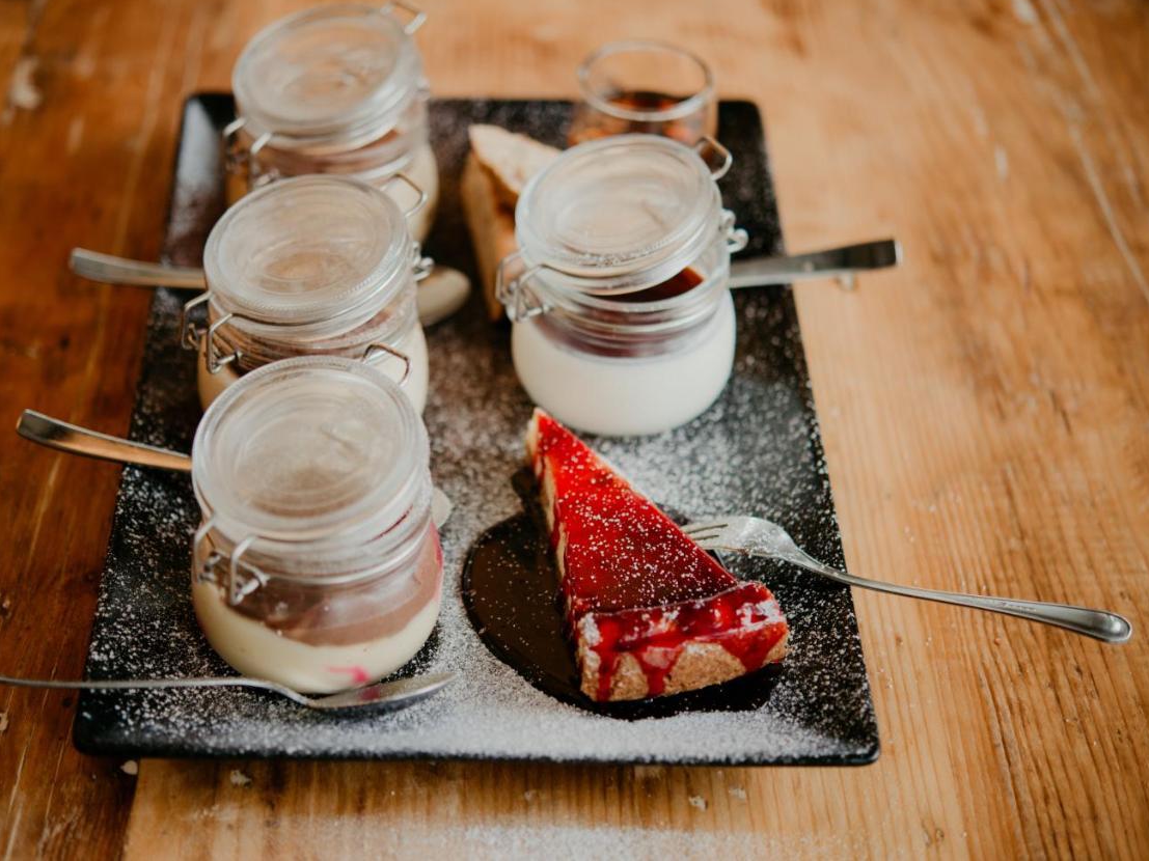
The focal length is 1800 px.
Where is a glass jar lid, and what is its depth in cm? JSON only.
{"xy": [311, 460], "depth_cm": 52.3}
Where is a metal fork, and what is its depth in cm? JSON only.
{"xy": [791, 553], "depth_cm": 57.1}
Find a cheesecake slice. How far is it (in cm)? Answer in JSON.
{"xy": [643, 582], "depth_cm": 55.1}
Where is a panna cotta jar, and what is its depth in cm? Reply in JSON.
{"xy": [315, 526], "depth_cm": 50.5}
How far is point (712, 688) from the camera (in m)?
0.543
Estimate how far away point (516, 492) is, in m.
0.607
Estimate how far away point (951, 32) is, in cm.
81.6
